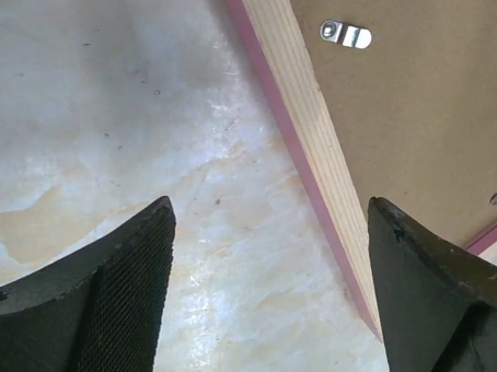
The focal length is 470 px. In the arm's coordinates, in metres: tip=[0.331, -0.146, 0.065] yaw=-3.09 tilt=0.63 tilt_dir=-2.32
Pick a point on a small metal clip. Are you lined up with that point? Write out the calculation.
Small metal clip: at (339, 33)
Spot straight below the gripper: (214, 149)
Error right in the picture ≈ 0.052 m
Error up in the picture ≈ 0.042 m
Picture right, in the arm's axes = (cos(yaw), sin(yaw)) = (cos(-3.09), sin(-3.09)) = (-0.999, -0.052)
Picture up, in the arm's axes = (-sin(yaw), cos(yaw)) = (0.052, -0.999)
Move = error right × picture right + error up × picture up = 0.052 × (-0.999, -0.052) + 0.042 × (0.052, -0.999) = (-0.050, -0.045) m
Target = tip + move = (0.331, -0.146) + (-0.050, -0.045) = (0.281, -0.191) m
Distance to move = √((-0.050)² + (-0.045)²) = 0.067 m
Lined up (within 0.02 m)? 0.067 ≥ 0.02, so no
